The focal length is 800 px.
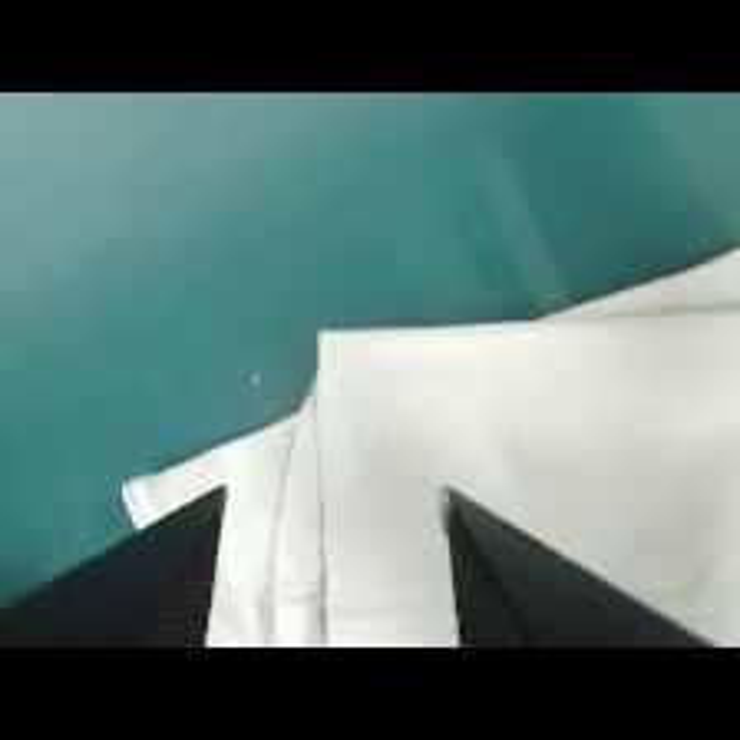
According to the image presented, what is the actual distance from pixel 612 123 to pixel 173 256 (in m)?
0.162

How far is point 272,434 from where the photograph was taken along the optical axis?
27.9 cm

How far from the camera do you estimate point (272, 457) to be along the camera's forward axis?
0.912ft

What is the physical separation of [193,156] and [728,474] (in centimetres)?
21.8

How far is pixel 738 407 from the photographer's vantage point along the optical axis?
0.804ft

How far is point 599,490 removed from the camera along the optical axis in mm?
251

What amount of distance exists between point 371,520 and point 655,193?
0.468 ft

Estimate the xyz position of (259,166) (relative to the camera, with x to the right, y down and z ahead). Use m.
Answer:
(-0.032, -0.081, 0.295)

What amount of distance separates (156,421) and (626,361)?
0.537 feet

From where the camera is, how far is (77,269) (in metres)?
0.307

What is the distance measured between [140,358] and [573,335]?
0.155 metres

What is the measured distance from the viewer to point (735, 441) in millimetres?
244

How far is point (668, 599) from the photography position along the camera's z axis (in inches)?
9.52

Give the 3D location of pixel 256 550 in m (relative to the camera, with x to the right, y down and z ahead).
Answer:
(-0.031, 0.058, 0.274)

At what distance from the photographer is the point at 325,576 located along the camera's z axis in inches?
10.52

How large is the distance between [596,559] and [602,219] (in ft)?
0.363

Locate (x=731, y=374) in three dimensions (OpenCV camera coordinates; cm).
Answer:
(12.0, -0.2, 24.6)

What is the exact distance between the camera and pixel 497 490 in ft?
0.846
